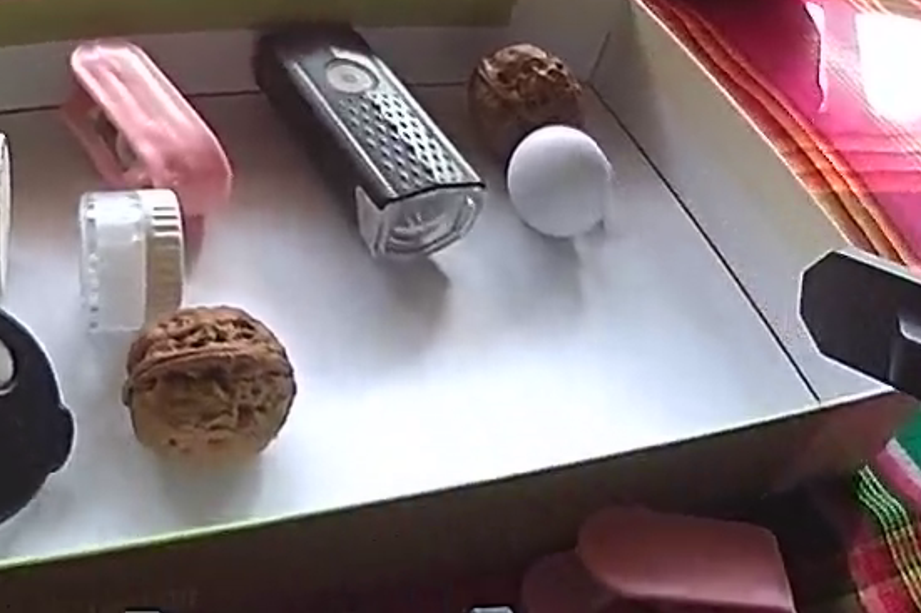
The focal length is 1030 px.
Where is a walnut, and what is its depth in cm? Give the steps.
Location: (213, 383)
Edges: (122, 385), (296, 385)
Size in pixels = 296 − 122 = 174 px
Physical size ≈ 3.0 cm
Distance = focal length × physical size ÷ size in pixels = 1030 × 3.0 ÷ 174 = 17.8 cm
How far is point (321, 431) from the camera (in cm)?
19.7
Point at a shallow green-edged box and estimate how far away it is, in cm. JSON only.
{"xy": [714, 181], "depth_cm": 25.2}
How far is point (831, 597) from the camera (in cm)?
19.3
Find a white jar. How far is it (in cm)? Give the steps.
Location: (127, 259)
Edges: (81, 265), (186, 261)
Size in pixels = √((186 − 81)² + (265 − 261)²) = 105 px
Physical size ≈ 1.9 cm
Distance = focal length × physical size ÷ size in pixels = 1030 × 1.9 ÷ 105 = 18.6 cm
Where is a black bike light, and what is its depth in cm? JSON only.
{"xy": [368, 156], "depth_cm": 21.9}
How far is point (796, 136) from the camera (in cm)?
30.9
